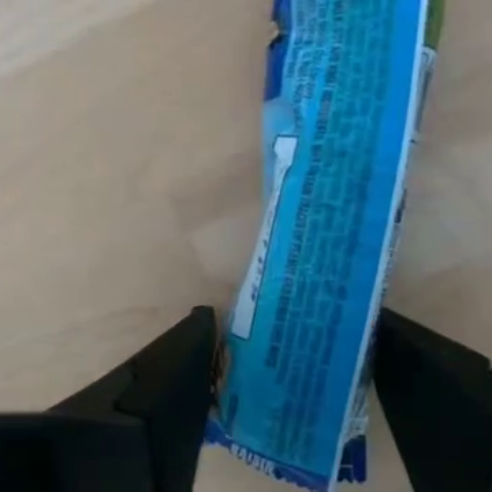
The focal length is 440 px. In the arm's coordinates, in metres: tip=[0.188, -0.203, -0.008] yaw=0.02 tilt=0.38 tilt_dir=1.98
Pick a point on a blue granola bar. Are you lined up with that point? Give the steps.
Blue granola bar: at (336, 205)
Where the gripper would land: (289, 323)
Error right in the image: about 0.011 m
Error up in the image: about 0.027 m
Image right, in the arm's axes = (cos(yaw), sin(yaw)) = (cos(0.02), sin(0.02)) = (1.000, 0.020)
Image up, in the arm's axes = (-sin(yaw), cos(yaw)) = (-0.020, 1.000)
Move = error right * image right + error up * image up = 0.011 * (1.000, 0.020) + 0.027 * (-0.020, 1.000) = (0.010, 0.027) m
New position = tip + move = (0.188, -0.203) + (0.010, 0.027) = (0.198, -0.176) m
Distance to move = sqrt(0.010^2 + 0.027^2) = 0.029 m
Lined up (within 0.02 m)? 0.029 >= 0.02, so no
